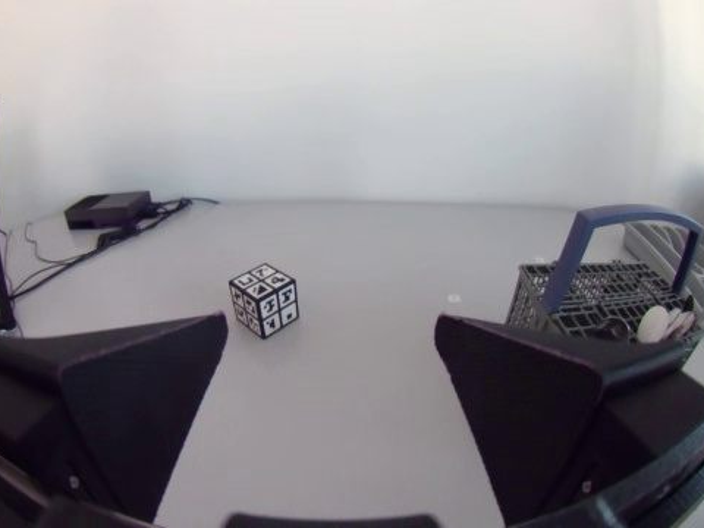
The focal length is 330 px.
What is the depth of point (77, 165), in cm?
79.5
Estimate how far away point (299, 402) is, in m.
0.306
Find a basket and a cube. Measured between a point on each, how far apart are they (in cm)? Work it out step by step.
Basket: pixel (596, 294), depth ≈ 24.6 cm
Cube: pixel (266, 299), depth ≈ 37.3 cm
Difference across the image ≈ 33.3 cm
Depth difference = 37.3 − 24.6 = 12.7 cm
Total distance = √(difference across the image² + depth difference²) = √(33.3² + 12.7²) = 35.6 cm
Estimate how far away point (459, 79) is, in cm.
65.6
